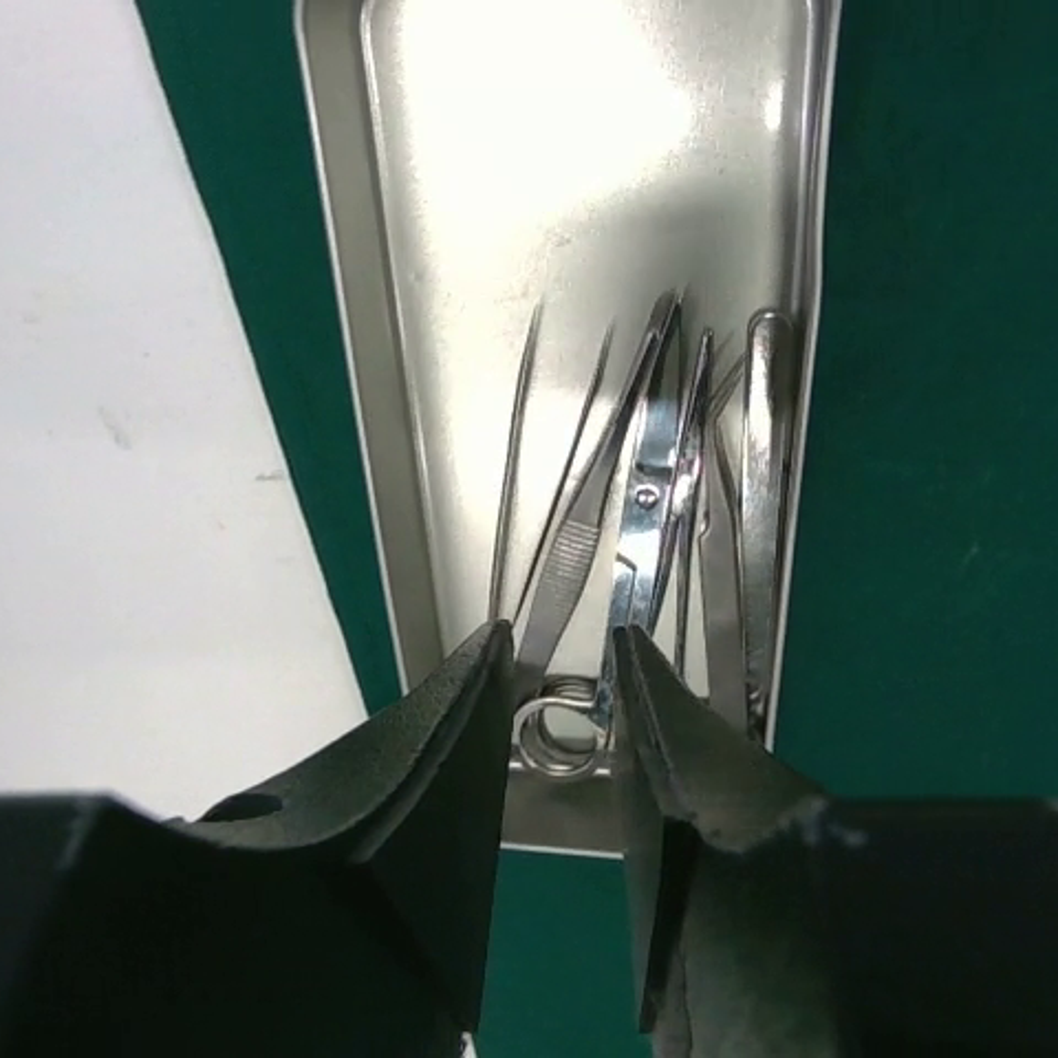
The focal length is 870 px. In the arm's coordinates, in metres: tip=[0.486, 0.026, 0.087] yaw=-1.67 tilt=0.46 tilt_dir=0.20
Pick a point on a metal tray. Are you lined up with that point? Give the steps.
Metal tray: at (578, 159)
Spot straight below the gripper: (615, 497)
Offset right in the image ≈ -0.008 m
Offset up in the image ≈ 0.074 m
Image right, in the arm's axes = (cos(yaw), sin(yaw)) = (cos(-1.67), sin(-1.67)) = (-0.099, -0.995)
Image up, in the arm's axes = (-sin(yaw), cos(yaw)) = (0.995, -0.099)
Move = offset right · image right + offset up · image up = -0.008 · (-0.099, -0.995) + 0.074 · (0.995, -0.099) = (0.074, 0.001) m
Goal = tip + move = (0.486, 0.026) + (0.074, 0.001) = (0.560, 0.027) m
Length of the move = √(0.074² + 0.001²) = 0.074 m
Lined up (within 0.02 m)? 0.074 ≥ 0.02, so no
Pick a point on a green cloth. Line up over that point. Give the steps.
Green cloth: at (1048, 600)
Spot straight below the gripper: (615, 497)
Offset right in the image ≈ 0.101 m
Offset up in the image ≈ -0.019 m
Image right, in the arm's axes = (cos(yaw), sin(yaw)) = (cos(-1.67), sin(-1.67)) = (-0.099, -0.995)
Image up, in the arm's axes = (-sin(yaw), cos(yaw)) = (0.995, -0.099)
Move = offset right · image right + offset up · image up = 0.101 · (-0.099, -0.995) + (-0.019) · (0.995, -0.099) = (-0.029, -0.099) m
Goal = tip + move = (0.486, 0.026) + (-0.029, -0.099) = (0.457, -0.073) m
Length of the move = √((-0.029)² + (-0.099)²) = 0.103 m
Lined up before the move (within 0.02 m)? 0.103 ≥ 0.02, so no
